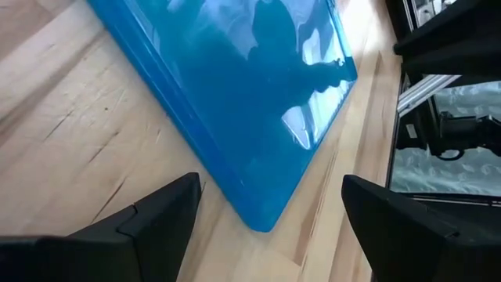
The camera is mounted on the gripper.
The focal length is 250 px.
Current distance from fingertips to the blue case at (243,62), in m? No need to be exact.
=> Around 0.07 m, I'd say.
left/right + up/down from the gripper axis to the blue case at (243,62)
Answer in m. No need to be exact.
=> It's 0.02 m left and 0.05 m up.
